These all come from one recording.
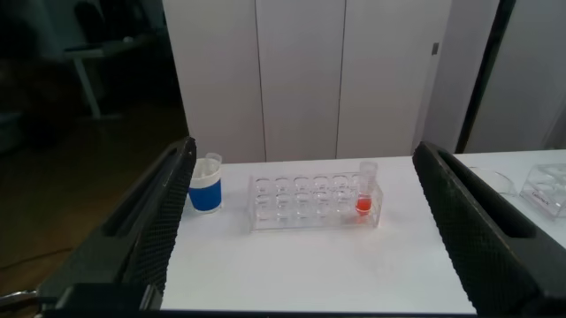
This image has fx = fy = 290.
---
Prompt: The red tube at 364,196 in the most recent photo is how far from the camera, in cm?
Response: 50.6 cm from the camera.

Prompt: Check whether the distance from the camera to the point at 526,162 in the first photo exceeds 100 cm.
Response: No

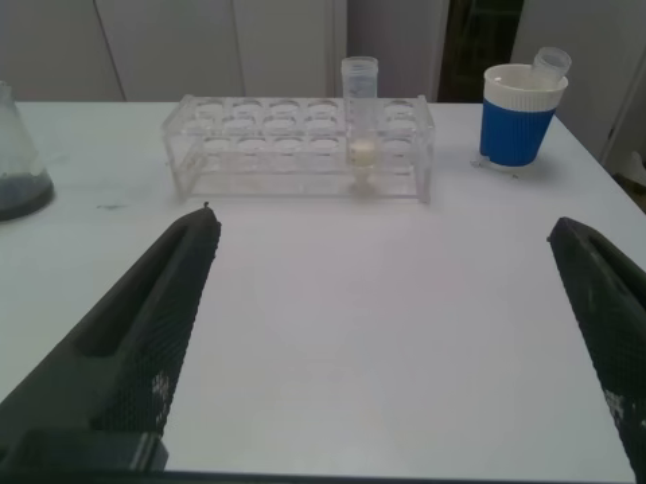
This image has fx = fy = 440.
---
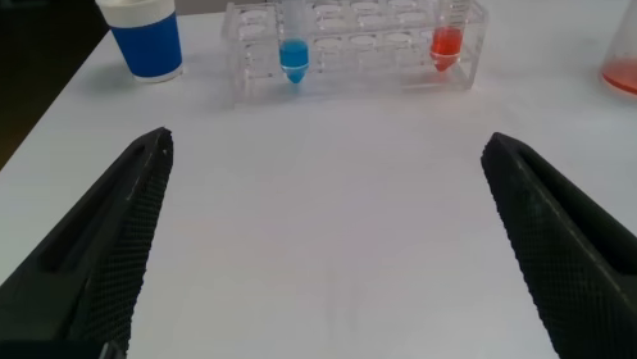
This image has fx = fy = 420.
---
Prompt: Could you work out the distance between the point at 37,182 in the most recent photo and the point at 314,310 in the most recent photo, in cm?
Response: Close to 26.1 cm.

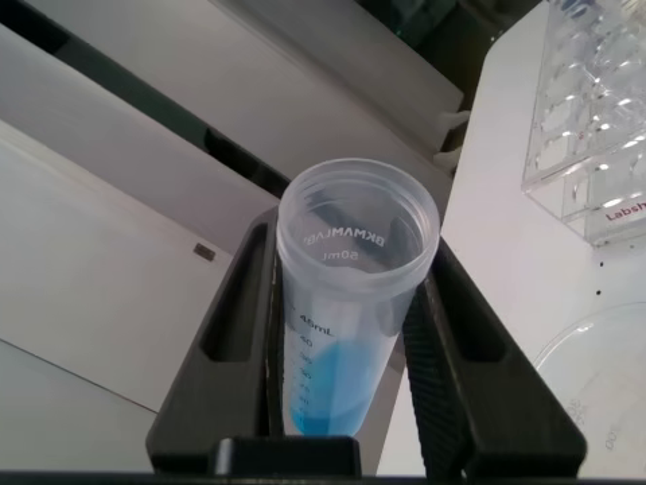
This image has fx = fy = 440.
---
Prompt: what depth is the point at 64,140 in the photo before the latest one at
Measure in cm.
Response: About 37.5 cm.

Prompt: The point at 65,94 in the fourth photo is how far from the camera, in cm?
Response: About 100.6 cm from the camera.

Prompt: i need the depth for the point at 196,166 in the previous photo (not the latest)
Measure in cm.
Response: About 34.4 cm.

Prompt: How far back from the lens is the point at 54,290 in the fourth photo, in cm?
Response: 88.2 cm from the camera.

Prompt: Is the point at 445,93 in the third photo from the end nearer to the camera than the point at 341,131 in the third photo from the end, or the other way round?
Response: Pretty sure it's the point at 341,131 in the third photo from the end.

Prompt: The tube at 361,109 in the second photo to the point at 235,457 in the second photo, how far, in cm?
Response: approx 27.8 cm

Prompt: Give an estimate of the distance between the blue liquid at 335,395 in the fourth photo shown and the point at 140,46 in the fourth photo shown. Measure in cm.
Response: Best guess: 161.4 cm.

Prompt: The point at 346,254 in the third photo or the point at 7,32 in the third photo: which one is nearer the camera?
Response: That would be the point at 346,254 in the third photo.

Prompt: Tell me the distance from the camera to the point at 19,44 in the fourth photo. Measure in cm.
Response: I'd estimate 96.4 cm.

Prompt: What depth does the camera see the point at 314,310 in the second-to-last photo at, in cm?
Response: Depth: 24.8 cm.

